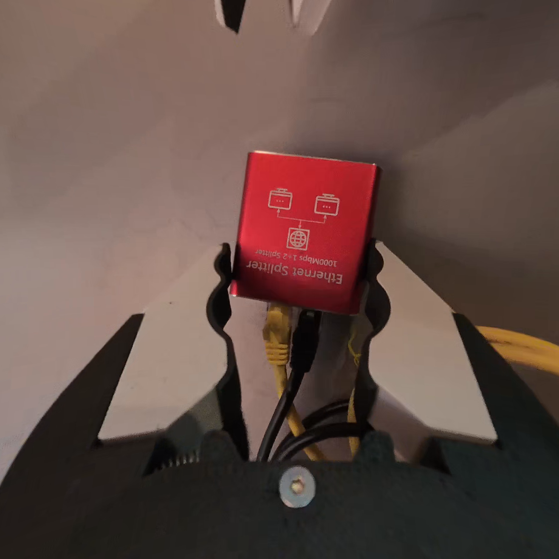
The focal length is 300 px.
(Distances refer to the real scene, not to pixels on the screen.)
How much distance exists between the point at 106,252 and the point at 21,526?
0.156 metres

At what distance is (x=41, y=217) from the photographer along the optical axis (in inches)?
7.55

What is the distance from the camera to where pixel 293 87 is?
146 millimetres

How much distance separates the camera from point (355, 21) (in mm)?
135

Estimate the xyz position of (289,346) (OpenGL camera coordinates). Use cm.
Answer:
(0.5, -3.0, -14.0)

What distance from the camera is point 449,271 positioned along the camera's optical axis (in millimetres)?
142

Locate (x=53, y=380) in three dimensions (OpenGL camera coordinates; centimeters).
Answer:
(-14.5, -6.5, -20.9)

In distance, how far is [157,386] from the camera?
0.072 meters

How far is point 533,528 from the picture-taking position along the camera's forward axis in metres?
0.046

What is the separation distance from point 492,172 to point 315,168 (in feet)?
0.272

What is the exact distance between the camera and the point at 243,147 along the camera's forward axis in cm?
15.7

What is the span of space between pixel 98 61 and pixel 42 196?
83 mm

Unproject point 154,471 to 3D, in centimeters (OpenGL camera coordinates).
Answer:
(-2.3, -3.5, -5.9)

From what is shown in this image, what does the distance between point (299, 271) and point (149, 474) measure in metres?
0.086

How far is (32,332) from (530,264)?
0.286m

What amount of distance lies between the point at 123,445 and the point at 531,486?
0.074 metres

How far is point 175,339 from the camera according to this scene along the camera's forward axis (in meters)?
0.084

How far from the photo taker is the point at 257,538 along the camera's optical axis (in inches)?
1.75
